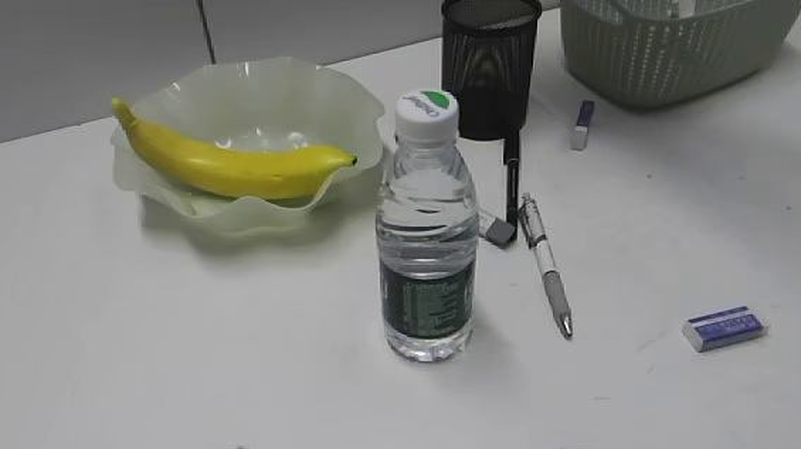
Q: How wide do my fingers need to spread to hold the bottle near 427,220? Tell me briefly.
A: My estimate is 5.5cm.
Q: When you look at this photo, can you tell me which of the two, the banana near 272,176 or the bottle near 427,220, is positioned farther away from the camera that took it? Tell me briefly.
A: I think the banana.
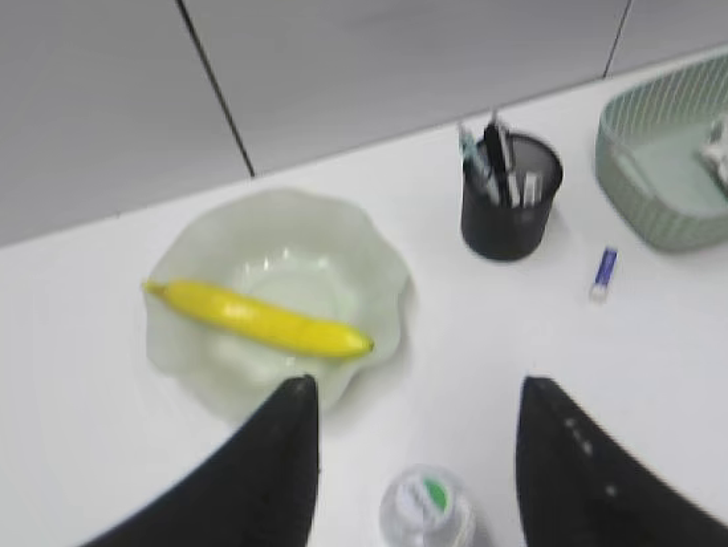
Q: How wide do my fingers need to spread to hold the banana near 261,321? Tell me briefly.
A: My estimate is 3.2cm.
Q: When you look at this photo, can you tell me which of the two, the bottle near 426,507 or the basket near 668,136, is positioned farther away from the camera that took it? Tell me briefly.
A: I think the basket.
